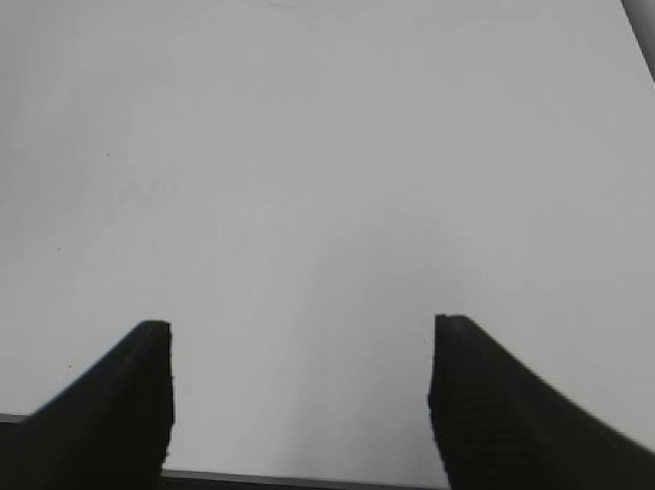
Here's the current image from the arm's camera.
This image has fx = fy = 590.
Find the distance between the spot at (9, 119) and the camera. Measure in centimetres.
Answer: The estimated depth of the spot at (9, 119) from the camera is 49.3 cm.
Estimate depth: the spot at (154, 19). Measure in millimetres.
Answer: The distance between the lens and the spot at (154, 19) is 575 mm.
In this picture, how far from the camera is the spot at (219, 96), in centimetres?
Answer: The spot at (219, 96) is at a depth of 51.3 cm.
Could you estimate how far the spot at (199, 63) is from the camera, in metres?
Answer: Seen from the camera, the spot at (199, 63) lies at a depth of 0.538 m.
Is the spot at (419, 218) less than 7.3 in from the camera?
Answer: No.
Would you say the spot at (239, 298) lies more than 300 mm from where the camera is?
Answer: Yes.
